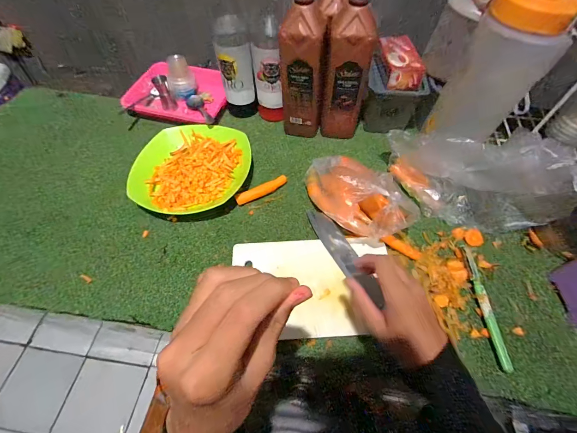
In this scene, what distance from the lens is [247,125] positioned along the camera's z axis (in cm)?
63.6

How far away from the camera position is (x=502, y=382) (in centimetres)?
36.4

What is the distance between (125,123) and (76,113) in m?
0.149

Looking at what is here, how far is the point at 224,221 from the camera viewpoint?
0.495m

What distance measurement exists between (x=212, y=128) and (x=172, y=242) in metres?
0.255

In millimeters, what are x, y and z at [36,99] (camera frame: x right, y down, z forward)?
(-639, -296, 715)

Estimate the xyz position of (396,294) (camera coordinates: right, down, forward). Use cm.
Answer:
(10.8, 7.8, 28.3)

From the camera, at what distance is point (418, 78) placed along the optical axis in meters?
0.508

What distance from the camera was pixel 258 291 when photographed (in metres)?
0.155

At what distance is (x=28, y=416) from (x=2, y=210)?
1411 mm

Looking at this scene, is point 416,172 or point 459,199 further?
point 416,172

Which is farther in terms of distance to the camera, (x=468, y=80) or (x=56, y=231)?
(x=56, y=231)

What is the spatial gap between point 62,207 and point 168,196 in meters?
0.210

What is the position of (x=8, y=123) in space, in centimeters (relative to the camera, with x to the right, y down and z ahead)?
(-66.2, -22.1, 66.6)

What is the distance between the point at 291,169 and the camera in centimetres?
55.7

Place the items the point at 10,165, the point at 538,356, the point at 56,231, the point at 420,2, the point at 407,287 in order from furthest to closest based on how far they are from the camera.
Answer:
the point at 420,2
the point at 10,165
the point at 56,231
the point at 538,356
the point at 407,287

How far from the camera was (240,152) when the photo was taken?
549 mm

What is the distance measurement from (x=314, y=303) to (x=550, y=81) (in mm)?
548

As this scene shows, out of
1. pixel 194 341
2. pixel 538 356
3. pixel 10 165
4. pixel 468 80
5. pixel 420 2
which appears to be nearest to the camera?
pixel 194 341

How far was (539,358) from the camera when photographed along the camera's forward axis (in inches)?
14.89

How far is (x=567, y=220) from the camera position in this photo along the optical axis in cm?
43.1

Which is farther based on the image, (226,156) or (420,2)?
(420,2)

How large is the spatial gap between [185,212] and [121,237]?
0.384 feet
